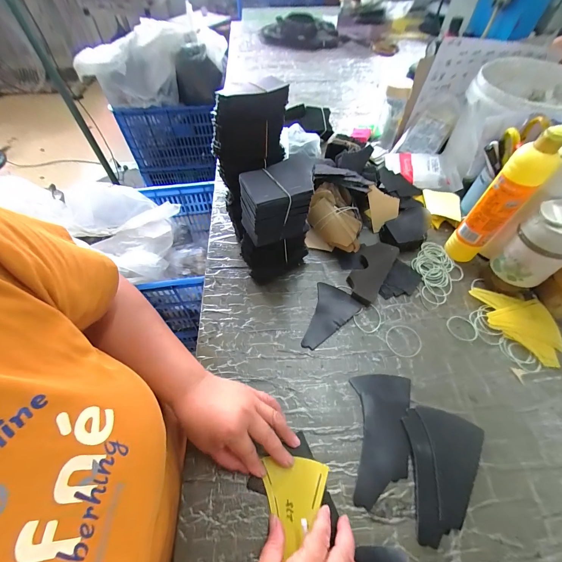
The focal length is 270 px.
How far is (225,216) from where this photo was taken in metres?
0.58

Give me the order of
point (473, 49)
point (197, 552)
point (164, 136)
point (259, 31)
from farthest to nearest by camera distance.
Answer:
1. point (164, 136)
2. point (259, 31)
3. point (473, 49)
4. point (197, 552)

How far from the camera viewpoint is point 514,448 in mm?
349

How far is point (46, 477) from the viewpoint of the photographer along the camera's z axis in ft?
0.57

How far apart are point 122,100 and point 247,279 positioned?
116.3cm

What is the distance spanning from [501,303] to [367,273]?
0.735 ft

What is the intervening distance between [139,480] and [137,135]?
1.45m

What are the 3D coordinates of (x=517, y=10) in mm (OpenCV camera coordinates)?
(487, -557, 566)

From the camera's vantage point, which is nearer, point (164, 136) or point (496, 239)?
point (496, 239)

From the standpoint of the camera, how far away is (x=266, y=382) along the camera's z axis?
1.291 ft

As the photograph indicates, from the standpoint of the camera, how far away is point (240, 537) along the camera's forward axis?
0.30m

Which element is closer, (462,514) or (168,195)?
(462,514)

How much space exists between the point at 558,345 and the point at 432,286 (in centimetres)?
19.4

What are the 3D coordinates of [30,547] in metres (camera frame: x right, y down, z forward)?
(-0.143, 0.152, 0.157)

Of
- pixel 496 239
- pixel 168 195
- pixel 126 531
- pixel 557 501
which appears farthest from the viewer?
pixel 168 195

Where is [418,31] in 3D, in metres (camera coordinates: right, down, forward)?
(0.625, -1.136, 1.250)

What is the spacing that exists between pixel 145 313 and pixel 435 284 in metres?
0.47

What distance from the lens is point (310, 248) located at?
1.769ft

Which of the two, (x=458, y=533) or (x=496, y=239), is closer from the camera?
(x=458, y=533)

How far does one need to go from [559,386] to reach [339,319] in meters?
0.32

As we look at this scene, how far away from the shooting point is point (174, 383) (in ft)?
1.06

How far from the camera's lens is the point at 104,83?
1.11 m

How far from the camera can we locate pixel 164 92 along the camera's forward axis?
3.889 ft
